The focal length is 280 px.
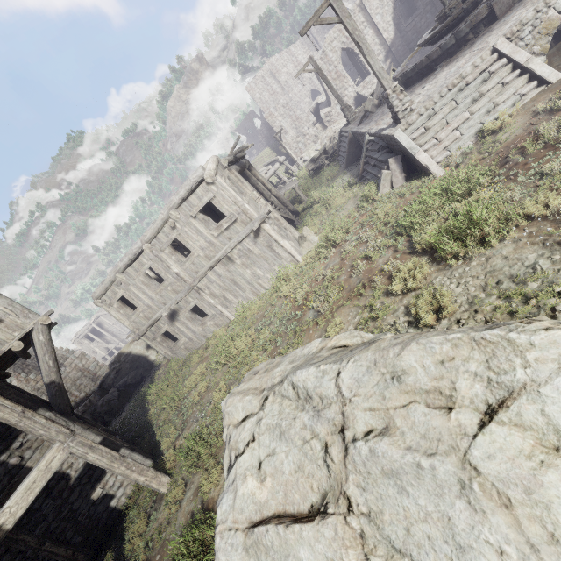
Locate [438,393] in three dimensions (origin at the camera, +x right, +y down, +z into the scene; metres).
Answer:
(1.35, 0.96, 2.40)

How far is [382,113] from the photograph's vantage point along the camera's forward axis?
562 inches

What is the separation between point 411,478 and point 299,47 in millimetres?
58377

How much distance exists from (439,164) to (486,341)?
30.5ft

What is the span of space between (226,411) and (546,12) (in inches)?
561

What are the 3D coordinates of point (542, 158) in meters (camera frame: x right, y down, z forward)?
(5.95, -2.78, 6.38)

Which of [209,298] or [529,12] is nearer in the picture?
[529,12]

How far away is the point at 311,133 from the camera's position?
3362 centimetres

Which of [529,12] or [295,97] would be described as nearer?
[529,12]

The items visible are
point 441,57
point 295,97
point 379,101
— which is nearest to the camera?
point 441,57

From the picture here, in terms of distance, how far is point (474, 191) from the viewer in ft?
23.5

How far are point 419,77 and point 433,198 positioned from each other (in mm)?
9238

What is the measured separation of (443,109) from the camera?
9500 millimetres

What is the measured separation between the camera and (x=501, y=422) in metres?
2.05

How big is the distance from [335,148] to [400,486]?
24283 mm

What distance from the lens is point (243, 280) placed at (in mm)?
13094

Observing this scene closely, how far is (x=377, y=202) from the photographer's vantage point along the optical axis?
1096 centimetres

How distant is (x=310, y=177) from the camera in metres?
24.3

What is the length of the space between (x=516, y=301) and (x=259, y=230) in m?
9.14

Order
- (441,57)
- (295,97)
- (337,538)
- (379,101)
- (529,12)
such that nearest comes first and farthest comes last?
(337,538) → (529,12) → (441,57) → (379,101) → (295,97)

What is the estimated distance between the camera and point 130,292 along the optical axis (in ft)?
45.4

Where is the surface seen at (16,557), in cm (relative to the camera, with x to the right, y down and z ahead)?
(-706, 739, 750)
